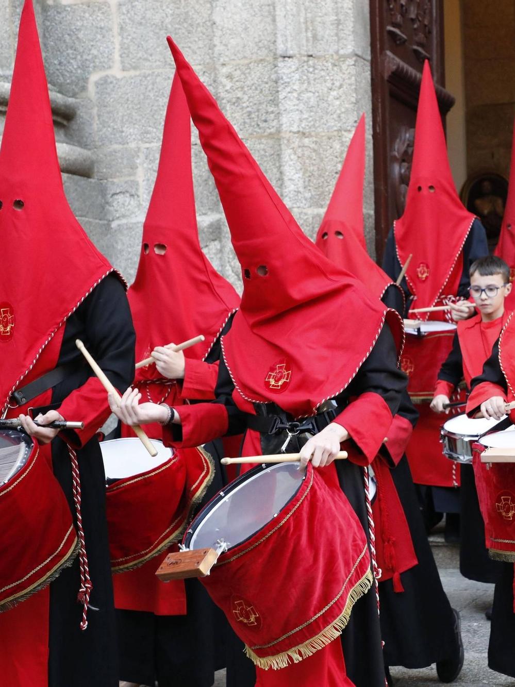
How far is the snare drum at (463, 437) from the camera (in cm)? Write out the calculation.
Edge pixels: (444, 423), (497, 423)
Physical span ≈ 18.4 cm
Span in the image = 497 - 444 = 53 px
Focal length ≈ 1200 px
Distance from the camera = focal length * physical span / span in the image = 1200 * 18.4 / 53 = 416.6 cm
